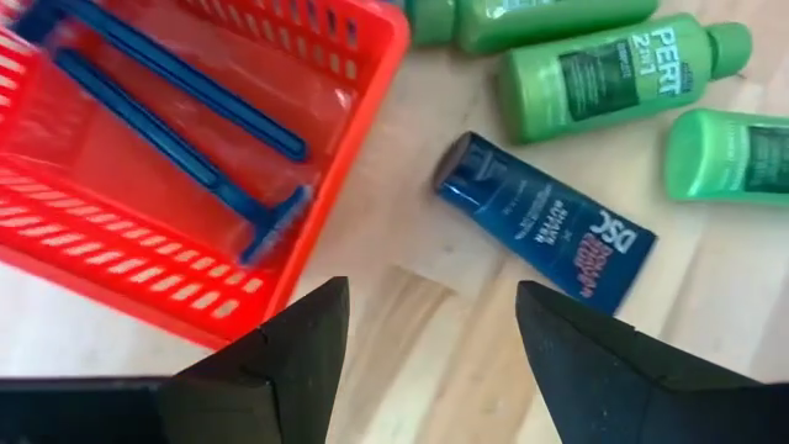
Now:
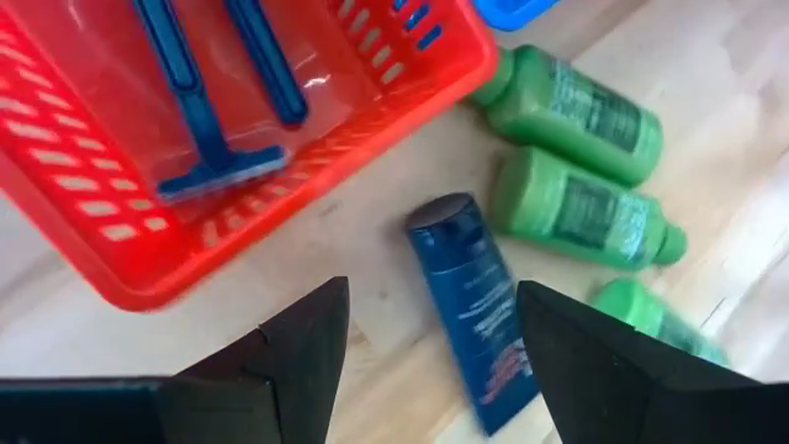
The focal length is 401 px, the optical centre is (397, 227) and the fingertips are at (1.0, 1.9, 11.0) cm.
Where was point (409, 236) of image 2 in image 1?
[442, 191]
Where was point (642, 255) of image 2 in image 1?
[691, 83]
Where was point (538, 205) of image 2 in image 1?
[541, 102]
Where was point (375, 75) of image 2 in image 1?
[342, 78]
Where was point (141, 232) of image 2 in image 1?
[244, 298]
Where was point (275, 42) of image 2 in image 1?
[255, 110]
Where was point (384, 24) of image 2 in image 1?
[317, 40]
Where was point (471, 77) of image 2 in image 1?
[394, 44]
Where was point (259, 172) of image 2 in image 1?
[295, 210]
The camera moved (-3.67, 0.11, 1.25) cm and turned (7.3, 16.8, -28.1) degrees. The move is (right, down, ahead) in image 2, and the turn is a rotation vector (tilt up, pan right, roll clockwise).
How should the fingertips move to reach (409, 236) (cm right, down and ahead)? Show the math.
Match in image 1: (442, 191)
Lens distortion: small
With the camera's turn undone = (442, 191) rotated by (-7.3, -16.8, 28.1) degrees = (327, 237)
Shift in x = 327 - 409 = -82 px
Pixels from centre = 327 - 397 = -70 px
Depth = (focal length * move right - pixels from centre * move ahead) / shift = (401 * (-3.67) - (-70) * 1.25) / (-82) = (-1471.67 - (-87.5)) / (-82) = -1384.17 / (-82) = 16.9 cm
Right of the camera = (x - centre x) * depth / focal length = (409 - 397) * 16.9 / 401 = 0.5 cm
Down from the camera = (y - centre y) * depth / focal length = (236 - 227) * 16.9 / 401 = 0.4 cm
From the fingertips = (right, down, depth) - fingertips = (0.5, 0.4, 16.9) - (1.0, 1.9, 11.0) = (-0.5, -1.5, 5.9) cm
Would the fingertips close on that exact spot? no
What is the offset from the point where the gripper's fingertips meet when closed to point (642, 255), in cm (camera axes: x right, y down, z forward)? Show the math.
Match in image 1: (691, 83)
Lens distortion: small
With the camera's turn undone = (691, 83) rotated by (-7.3, -16.8, 28.1) degrees = (554, 257)
Shift in x = 554 - 642 = -88 px
Pixels from centre = 554 - 397 = 157 px
Depth = (focal length * move right - pixels from centre * move ahead) / shift = (401 * (-3.67) - 157 * 1.25) / (-88) = (-1471.67 - 196.25) / (-88) = -1667.92 / (-88) = 19.0 cm
Right of the camera = (x - centre x) * depth / focal length = (642 - 397) * 19.0 / 401 = 11.6 cm
Down from the camera = (y - centre y) * depth / focal length = (255 - 227) * 19.0 / 401 = 1.3 cm
From the fingertips = (right, down, depth) - fingertips = (11.6, 1.3, 19.0) - (1.0, 1.9, 11.0) = (10.6, -0.6, 8.0) cm
Would the fingertips close on that exact spot? no
